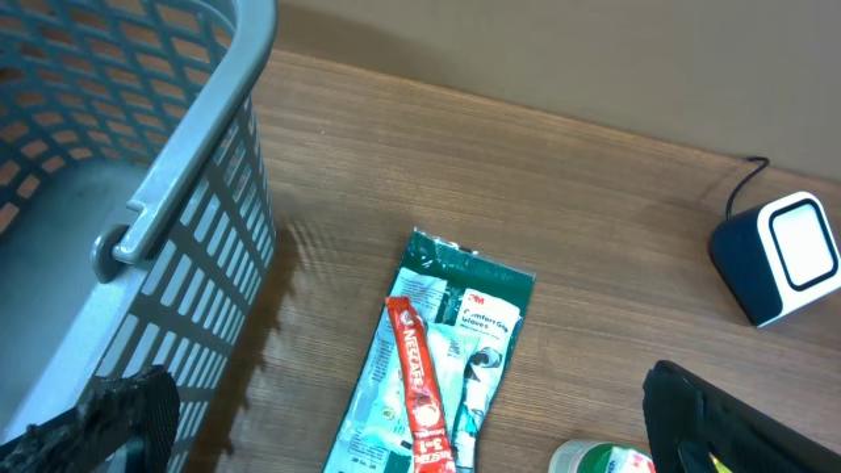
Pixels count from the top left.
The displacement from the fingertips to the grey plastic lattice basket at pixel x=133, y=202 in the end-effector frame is 11.0 centimetres to the left, 1.3 centimetres up and 8.0 centimetres forward.
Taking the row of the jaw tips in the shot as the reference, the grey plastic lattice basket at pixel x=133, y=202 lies above it.
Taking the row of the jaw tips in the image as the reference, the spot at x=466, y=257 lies above it.
